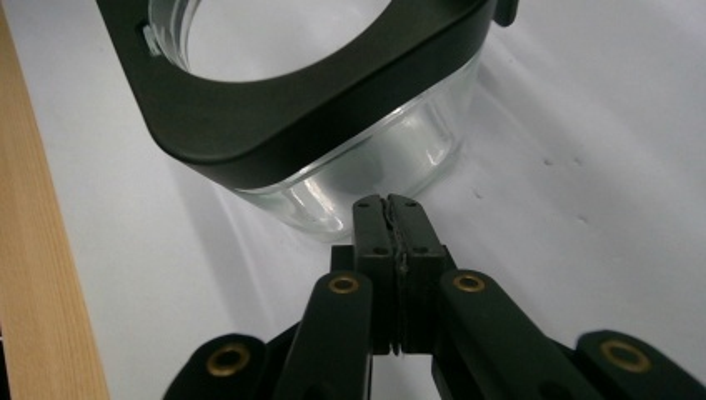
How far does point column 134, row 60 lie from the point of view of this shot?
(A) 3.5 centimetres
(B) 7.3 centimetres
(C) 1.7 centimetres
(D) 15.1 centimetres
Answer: B
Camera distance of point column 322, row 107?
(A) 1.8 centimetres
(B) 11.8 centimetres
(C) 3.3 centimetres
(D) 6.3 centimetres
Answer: D
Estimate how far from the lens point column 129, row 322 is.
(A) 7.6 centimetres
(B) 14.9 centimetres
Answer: B
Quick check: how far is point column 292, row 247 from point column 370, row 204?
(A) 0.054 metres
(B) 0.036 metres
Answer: A
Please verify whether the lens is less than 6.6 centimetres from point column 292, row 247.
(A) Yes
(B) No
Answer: B
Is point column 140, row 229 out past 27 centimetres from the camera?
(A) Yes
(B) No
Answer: B
